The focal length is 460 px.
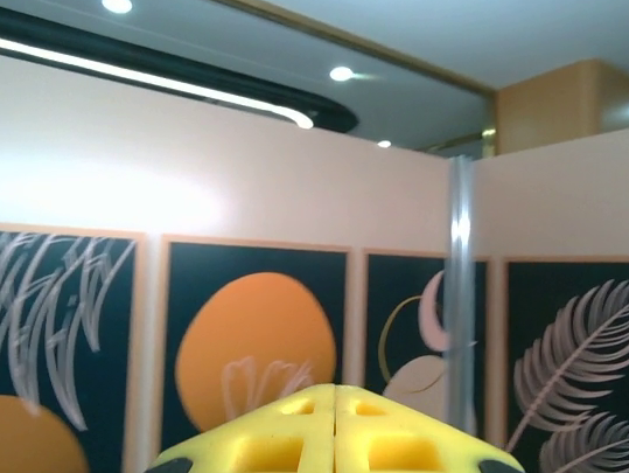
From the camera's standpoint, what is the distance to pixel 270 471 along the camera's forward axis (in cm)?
7.4

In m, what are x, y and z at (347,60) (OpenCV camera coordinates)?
(0.217, -1.159, 3.032)

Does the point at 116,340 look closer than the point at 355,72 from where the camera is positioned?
Yes

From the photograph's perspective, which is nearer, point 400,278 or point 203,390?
point 203,390

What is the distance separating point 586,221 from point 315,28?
7.723 feet

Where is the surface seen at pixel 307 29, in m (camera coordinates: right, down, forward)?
(-0.040, -1.215, 2.716)

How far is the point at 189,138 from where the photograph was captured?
66.5cm

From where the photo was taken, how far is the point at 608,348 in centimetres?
69.9

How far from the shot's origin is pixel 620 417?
0.679m

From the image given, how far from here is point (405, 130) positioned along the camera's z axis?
404.0cm

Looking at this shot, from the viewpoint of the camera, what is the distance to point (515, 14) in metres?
2.520

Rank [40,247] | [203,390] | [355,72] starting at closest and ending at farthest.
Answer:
[40,247], [203,390], [355,72]

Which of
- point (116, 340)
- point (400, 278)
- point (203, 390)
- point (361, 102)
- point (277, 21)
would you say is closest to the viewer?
point (116, 340)

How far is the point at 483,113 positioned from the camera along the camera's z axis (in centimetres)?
371.3

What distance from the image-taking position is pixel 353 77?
3.228 meters

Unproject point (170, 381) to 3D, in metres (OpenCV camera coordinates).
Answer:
(-0.197, 0.199, 0.637)

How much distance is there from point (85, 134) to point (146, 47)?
2627mm

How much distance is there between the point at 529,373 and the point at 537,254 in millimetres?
214

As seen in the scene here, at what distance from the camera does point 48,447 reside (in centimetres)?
55.8

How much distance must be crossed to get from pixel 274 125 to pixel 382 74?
8.773 ft

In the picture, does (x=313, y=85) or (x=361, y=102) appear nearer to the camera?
(x=313, y=85)

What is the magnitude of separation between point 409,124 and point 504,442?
3.379 m

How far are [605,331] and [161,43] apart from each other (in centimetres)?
288.9
